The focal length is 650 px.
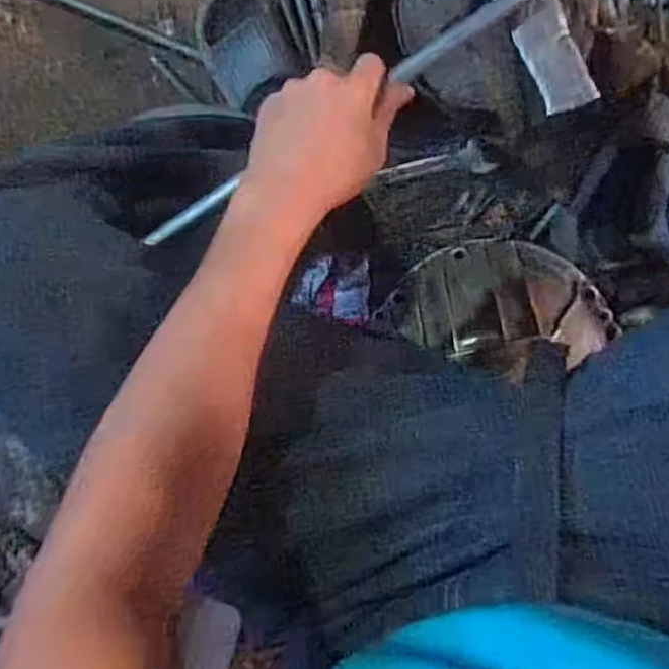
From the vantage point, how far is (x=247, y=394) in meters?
0.393

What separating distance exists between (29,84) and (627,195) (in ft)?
2.586

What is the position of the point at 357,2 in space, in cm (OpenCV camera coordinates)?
(2.4, -33.7, 61.0)

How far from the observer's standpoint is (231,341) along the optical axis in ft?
1.268

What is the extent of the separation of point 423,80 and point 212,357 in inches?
16.50

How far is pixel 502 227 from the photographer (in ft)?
2.672

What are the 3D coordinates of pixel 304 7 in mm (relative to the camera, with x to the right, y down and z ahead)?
(-37, -417, 771)

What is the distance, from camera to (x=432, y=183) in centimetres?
82.1

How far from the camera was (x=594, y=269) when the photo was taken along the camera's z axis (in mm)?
788

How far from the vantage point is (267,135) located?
416mm

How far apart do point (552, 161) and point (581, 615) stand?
1.960ft

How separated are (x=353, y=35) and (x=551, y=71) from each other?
253 mm

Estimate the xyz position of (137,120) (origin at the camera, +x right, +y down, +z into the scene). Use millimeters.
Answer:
(-258, -289, 842)

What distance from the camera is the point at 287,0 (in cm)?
77.4

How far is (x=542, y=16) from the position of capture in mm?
440

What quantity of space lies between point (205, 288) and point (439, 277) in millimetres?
460

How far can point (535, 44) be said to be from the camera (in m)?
0.441
